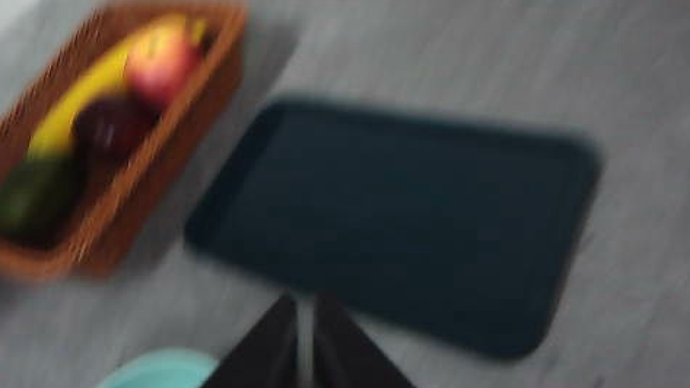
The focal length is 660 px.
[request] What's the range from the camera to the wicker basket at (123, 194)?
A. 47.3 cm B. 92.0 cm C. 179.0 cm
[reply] A
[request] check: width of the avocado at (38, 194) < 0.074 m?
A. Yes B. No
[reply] A
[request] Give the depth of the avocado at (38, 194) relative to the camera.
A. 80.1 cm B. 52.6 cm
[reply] B
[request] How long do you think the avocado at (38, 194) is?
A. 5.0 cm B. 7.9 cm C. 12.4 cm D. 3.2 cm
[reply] B
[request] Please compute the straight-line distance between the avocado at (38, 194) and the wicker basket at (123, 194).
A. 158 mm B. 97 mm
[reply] B
